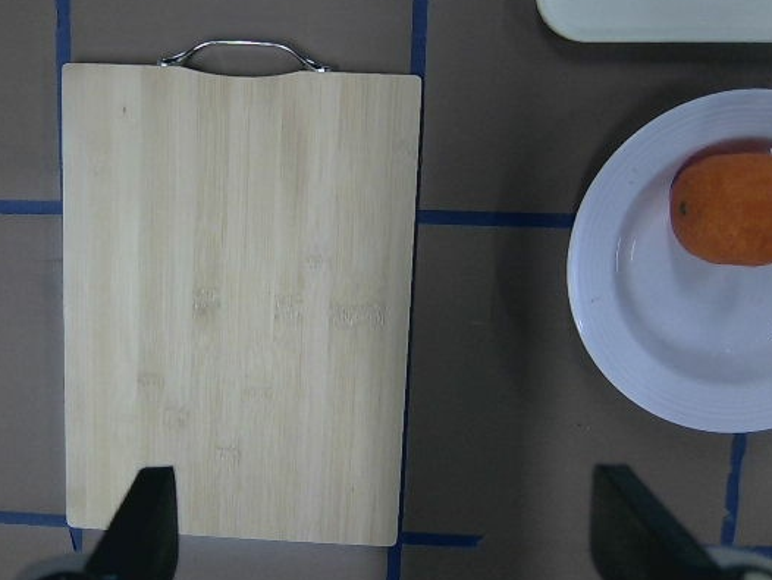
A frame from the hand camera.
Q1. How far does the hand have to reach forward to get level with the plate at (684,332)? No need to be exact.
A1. 0.30 m

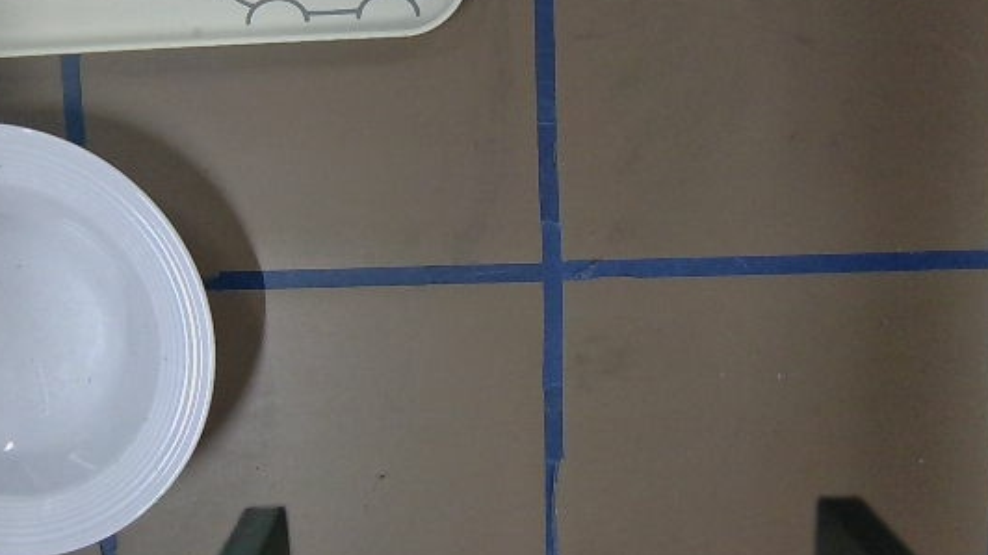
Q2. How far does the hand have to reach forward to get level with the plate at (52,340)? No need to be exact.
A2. 0.29 m

